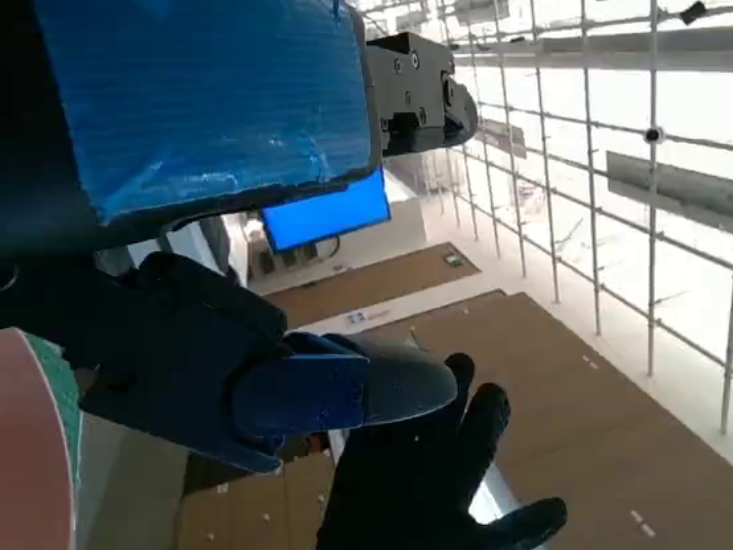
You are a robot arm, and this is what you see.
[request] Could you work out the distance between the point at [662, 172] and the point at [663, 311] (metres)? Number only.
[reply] 0.865
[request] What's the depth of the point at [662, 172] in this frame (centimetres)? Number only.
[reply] 289.8
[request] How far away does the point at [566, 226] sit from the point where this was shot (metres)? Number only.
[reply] 3.867
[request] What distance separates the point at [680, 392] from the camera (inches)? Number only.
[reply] 109.4
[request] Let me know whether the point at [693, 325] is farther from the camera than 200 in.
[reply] No
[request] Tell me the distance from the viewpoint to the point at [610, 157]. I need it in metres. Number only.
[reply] 3.240
